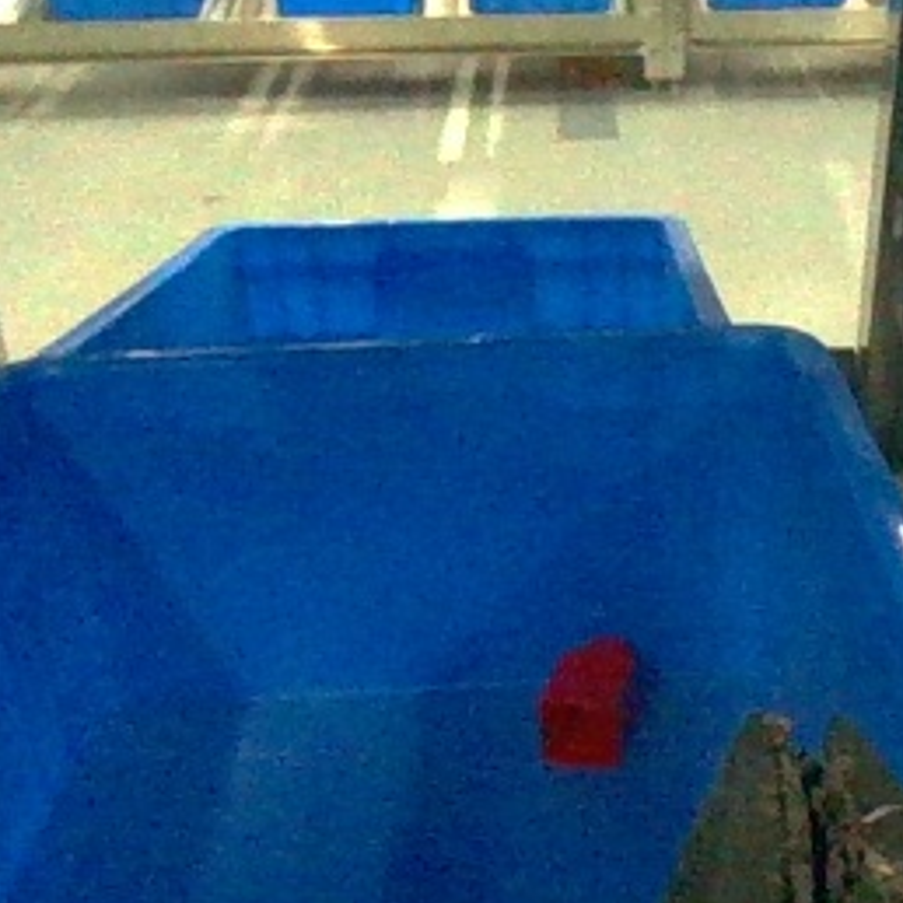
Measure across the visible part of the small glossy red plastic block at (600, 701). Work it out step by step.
Physical size: about 3.9 cm
Edge pixels: (544, 701), (635, 701)
Size in the image = 635 - 544 = 91 px
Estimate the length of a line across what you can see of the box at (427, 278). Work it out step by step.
Physical size: about 33.3 cm
Edge pixels: (128, 291), (702, 267)
Size in the image = sqrt((702 - 128)^2 + (291 - 267)^2) = 575 px
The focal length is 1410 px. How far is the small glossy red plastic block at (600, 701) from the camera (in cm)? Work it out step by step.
Depth = focal length * physical size / size in the image = 1410 * 3.9 / 91 = 60.4 cm
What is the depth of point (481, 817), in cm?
55.8
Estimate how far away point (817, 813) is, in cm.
8.4
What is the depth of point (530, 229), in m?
1.008
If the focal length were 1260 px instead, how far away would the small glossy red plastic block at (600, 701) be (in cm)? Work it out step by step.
Depth = focal length * physical size / size in the image = 1260 * 3.9 / 91 = 54.0 cm
